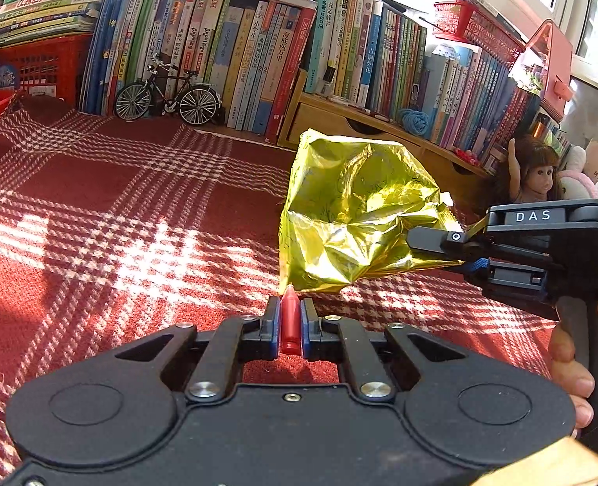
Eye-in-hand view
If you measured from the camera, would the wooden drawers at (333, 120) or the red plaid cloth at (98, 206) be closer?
the red plaid cloth

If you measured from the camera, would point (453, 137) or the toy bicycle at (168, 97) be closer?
the toy bicycle at (168, 97)

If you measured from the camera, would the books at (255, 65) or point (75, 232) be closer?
point (75, 232)

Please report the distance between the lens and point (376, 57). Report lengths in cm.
44.0 cm

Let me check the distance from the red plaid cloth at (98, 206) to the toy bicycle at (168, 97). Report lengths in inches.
11.1 in

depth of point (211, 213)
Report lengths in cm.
25.6 cm

